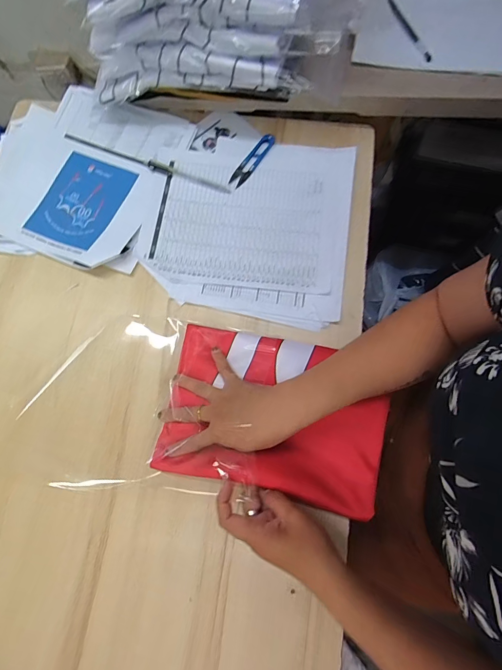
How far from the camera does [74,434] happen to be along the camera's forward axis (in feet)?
1.43

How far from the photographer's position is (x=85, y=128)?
549mm

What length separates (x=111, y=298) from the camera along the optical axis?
0.48 m

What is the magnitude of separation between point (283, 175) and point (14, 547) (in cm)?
60.3

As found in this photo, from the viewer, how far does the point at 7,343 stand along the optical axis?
464mm

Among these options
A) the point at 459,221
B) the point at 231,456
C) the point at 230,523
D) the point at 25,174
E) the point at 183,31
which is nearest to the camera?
the point at 230,523

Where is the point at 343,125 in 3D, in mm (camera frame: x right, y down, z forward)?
(146, -330, 537)

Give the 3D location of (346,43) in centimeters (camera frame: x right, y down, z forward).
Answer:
(13.0, -39.7, 46.5)

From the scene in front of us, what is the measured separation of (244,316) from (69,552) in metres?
0.35

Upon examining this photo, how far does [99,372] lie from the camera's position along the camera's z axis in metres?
0.46

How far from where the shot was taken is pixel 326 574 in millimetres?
319

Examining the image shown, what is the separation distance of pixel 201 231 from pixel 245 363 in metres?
0.21

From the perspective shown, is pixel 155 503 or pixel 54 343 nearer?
pixel 155 503

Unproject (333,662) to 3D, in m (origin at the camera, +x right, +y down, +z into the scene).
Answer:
(0.090, 0.358, 0.372)

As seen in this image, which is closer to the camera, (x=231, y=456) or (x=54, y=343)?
(x=231, y=456)

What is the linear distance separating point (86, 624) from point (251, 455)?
262mm

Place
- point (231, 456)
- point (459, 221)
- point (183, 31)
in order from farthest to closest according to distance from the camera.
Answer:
point (459, 221), point (183, 31), point (231, 456)

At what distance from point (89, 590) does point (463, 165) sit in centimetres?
100.9

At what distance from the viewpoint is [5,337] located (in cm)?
46.7

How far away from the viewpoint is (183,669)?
371 mm

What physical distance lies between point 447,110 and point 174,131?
40.4cm

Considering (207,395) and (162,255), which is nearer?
(207,395)

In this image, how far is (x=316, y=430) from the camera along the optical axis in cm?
40.3
